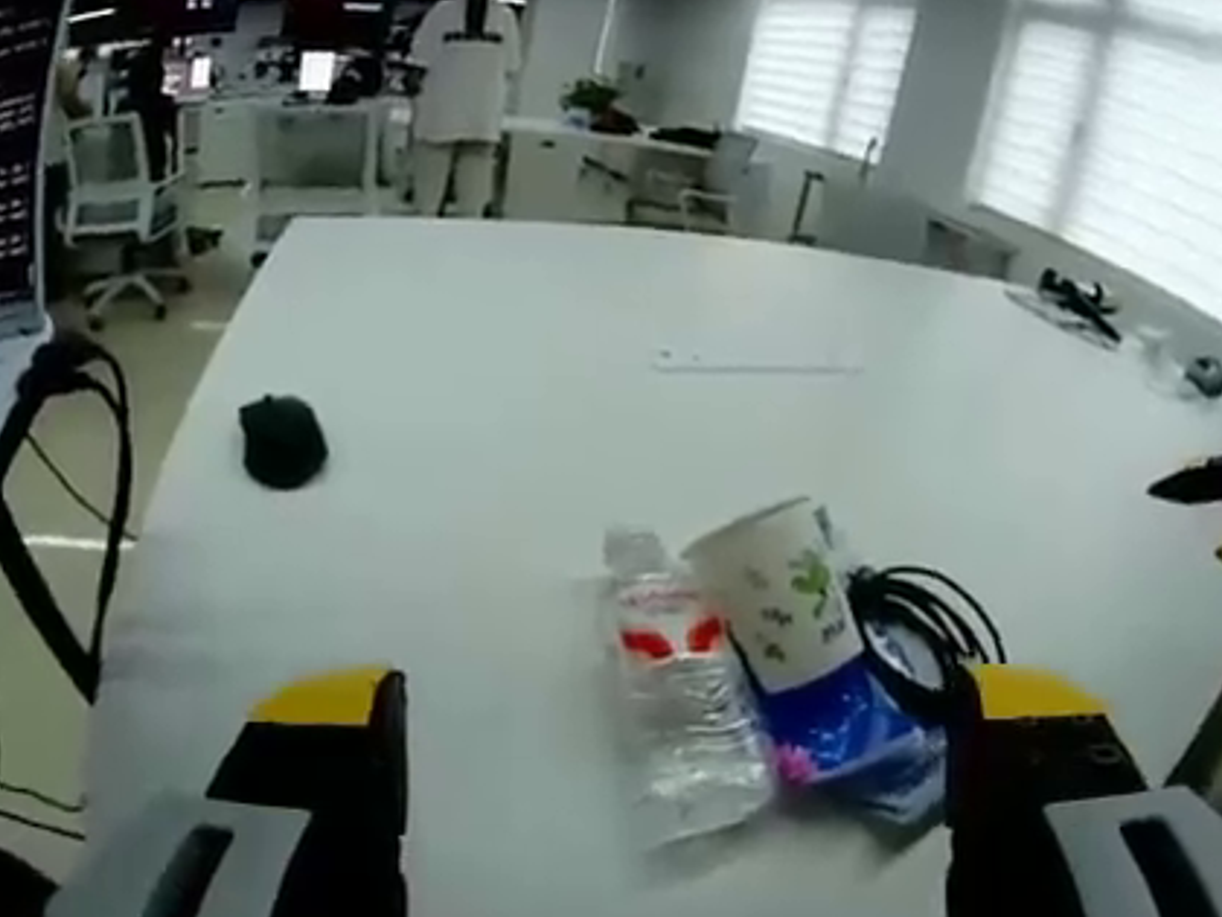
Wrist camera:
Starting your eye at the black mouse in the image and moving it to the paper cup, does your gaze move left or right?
right
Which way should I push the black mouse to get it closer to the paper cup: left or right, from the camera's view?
right
